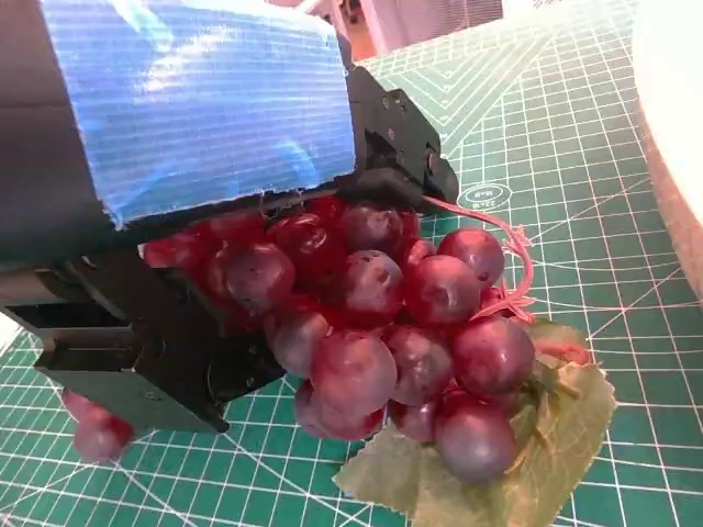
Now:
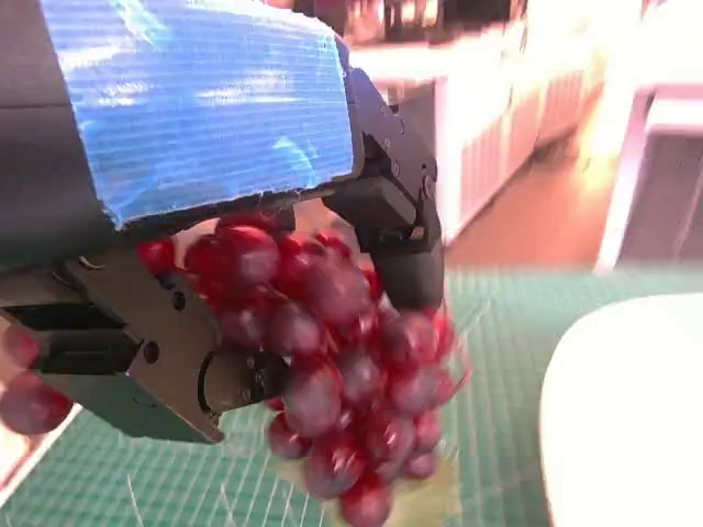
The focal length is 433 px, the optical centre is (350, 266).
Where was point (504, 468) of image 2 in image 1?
[574, 199]
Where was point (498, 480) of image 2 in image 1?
[564, 213]
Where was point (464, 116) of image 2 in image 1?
out of view
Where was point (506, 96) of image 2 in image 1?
out of view
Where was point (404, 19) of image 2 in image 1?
out of view
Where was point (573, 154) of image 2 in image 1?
out of view
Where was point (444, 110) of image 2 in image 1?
out of view
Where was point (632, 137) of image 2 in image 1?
out of view
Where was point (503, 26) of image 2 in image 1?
out of view
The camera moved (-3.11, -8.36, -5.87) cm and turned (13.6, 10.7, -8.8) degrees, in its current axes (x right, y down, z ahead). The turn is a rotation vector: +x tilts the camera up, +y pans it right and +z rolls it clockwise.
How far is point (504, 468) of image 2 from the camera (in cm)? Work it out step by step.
Match in image 1: (574, 199)
Lens distortion: small
Corrected for the turn = (574, 199) rotated by (-13.6, -10.7, 8.8) degrees = (479, 330)
Disparity in y = 330 − 468 = -138 px
Pixels from centre = 330 − 266 = 64 px
Depth = (focal length × move down − pixels from centre × move ahead) ÷ disparity = (433 × (-8.36) − 64 × (-5.87)) ÷ (-138) = (-3619.88 − (-375.68)) ÷ (-138) = -3244.2 ÷ (-138) = 23.5 cm
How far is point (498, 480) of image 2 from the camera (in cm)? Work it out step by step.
Match in image 1: (564, 213)
Lens distortion: small
Corrected for the turn = (564, 213) rotated by (-13.6, -10.7, 8.8) degrees = (470, 342)
Disparity in y = 342 − 480 = -138 px
Pixels from centre = 342 − 266 = 76 px
Depth = (focal length × move down − pixels from centre × move ahead) ÷ disparity = (433 × (-8.36) − 76 × (-5.87)) ÷ (-138) = (-3619.88 − (-446.12)) ÷ (-138) = -3173.76 ÷ (-138) = 23.0 cm
